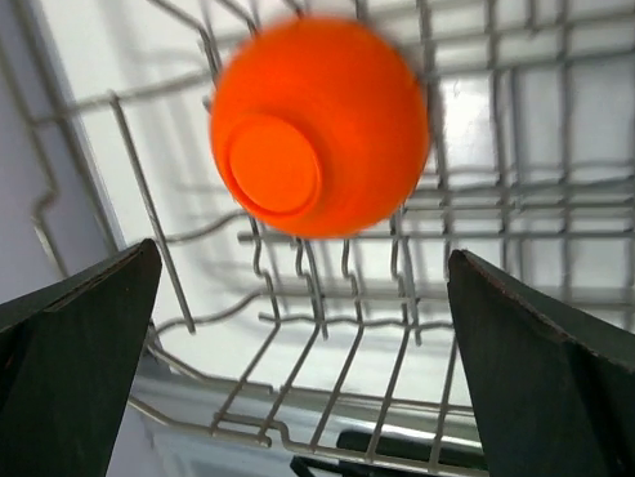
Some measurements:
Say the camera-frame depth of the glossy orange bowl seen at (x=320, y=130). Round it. Around 20 cm
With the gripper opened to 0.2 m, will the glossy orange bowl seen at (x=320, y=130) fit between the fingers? Yes
